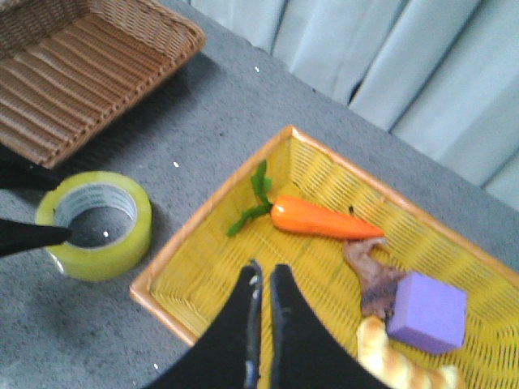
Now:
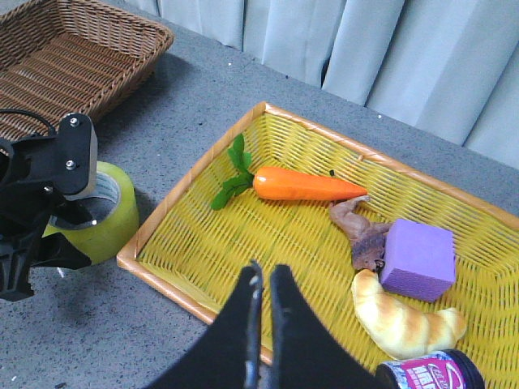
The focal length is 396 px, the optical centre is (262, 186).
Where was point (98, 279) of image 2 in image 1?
[105, 298]
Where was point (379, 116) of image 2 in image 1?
[403, 145]
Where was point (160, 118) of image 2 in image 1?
[181, 123]
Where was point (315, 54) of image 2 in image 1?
[349, 75]
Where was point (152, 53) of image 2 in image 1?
[182, 55]
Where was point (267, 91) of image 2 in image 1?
[292, 104]
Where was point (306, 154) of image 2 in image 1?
[326, 185]
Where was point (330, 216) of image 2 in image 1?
[343, 254]
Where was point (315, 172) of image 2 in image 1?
[333, 204]
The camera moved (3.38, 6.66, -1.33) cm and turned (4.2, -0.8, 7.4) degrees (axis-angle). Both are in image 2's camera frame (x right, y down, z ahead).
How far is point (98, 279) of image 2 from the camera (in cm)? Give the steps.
Same point in image 1: (105, 298)
Lens distortion: small
Without the rotation = (105, 298) rotated by (-4.2, 0.8, -7.4) degrees = (125, 349)
Shift in y = 349 - 279 = 70 px
Pixels from centre = 349 - 186 = 163 px
Depth = (focal length * move down - pixels from centre * move ahead) / shift = (396 * 6.66 - 163 * (-1.33)) / 70 = (2637.36 - (-216.79)) / 70 = 2854.15 / 70 = 40.8 cm
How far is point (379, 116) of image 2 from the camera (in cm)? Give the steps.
Same point in image 1: (403, 145)
Lens distortion: small
Without the rotation = (403, 145) rotated by (-4.2, 0.8, -7.4) degrees = (404, 156)
Shift in y = 156 - 116 = 40 px
Pixels from centre = 156 - 186 = -30 px
Depth = (focal length * move down - pixels from centre * move ahead) / shift = (396 * 6.66 - (-30) * (-1.33)) / 40 = (2637.36 - 39.9) / 40 = 2597.46 / 40 = 64.9 cm
